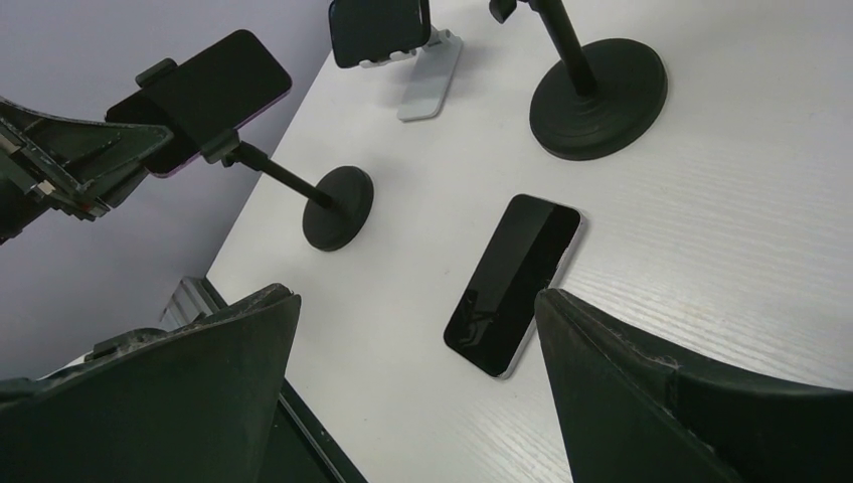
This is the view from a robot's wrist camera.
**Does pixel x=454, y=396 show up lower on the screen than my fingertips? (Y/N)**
Y.

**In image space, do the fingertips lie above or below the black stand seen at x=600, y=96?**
The fingertips appear below the black stand seen at x=600, y=96 in the image.

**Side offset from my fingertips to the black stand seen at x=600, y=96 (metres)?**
Should be 0.146m right.

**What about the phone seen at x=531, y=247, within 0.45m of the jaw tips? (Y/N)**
Y.

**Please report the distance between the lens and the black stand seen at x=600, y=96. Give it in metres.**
Maybe 0.351m.

